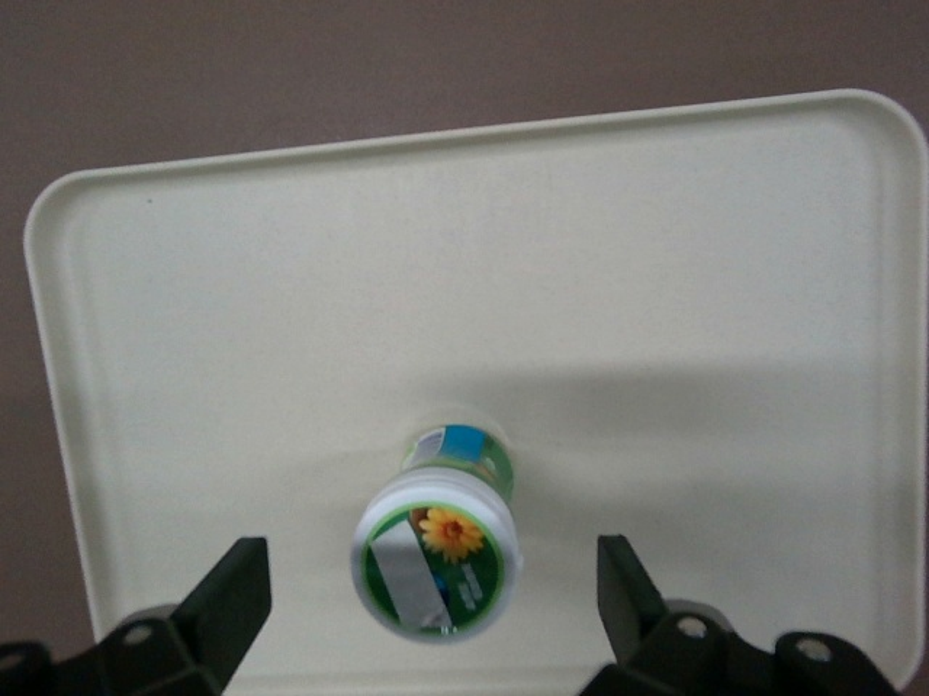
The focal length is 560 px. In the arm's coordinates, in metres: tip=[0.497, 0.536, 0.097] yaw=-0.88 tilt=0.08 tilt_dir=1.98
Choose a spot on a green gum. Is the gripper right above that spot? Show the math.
Green gum: at (436, 544)
Spot straight below the gripper: (445, 512)
Error right in the picture ≈ -0.003 m
Error up in the picture ≈ -0.011 m
Picture right, in the arm's axes = (cos(yaw), sin(yaw)) = (cos(-0.88), sin(-0.88)) = (0.637, -0.771)
Picture up, in the arm's axes = (-sin(yaw), cos(yaw)) = (0.771, 0.637)
Move = error right * picture right + error up * picture up = -0.003 * (0.637, -0.771) + (-0.011) * (0.771, 0.637) = (-0.010, -0.005) m
Target = tip + move = (0.497, 0.536) + (-0.010, -0.005) = (0.487, 0.531) m
Length of the move = sqrt((-0.010)^2 + (-0.005)^2) = 0.011 m
Lined up (within 0.02 m)? 0.011 < 0.02, so yes
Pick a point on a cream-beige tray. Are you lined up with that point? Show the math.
Cream-beige tray: at (697, 277)
Spot straight below the gripper: (445, 512)
Error right in the picture ≈ 0.102 m
Error up in the picture ≈ 0.071 m
Picture right, in the arm's axes = (cos(yaw), sin(yaw)) = (cos(-0.88), sin(-0.88)) = (0.637, -0.771)
Picture up, in the arm's axes = (-sin(yaw), cos(yaw)) = (0.771, 0.637)
Move = error right * picture right + error up * picture up = 0.102 * (0.637, -0.771) + 0.071 * (0.771, 0.637) = (0.120, -0.033) m
Target = tip + move = (0.497, 0.536) + (0.120, -0.033) = (0.617, 0.503) m
Length of the move = sqrt(0.120^2 + (-0.033)^2) = 0.124 m
Lined up (within 0.02 m)? 0.124 >= 0.02, so no
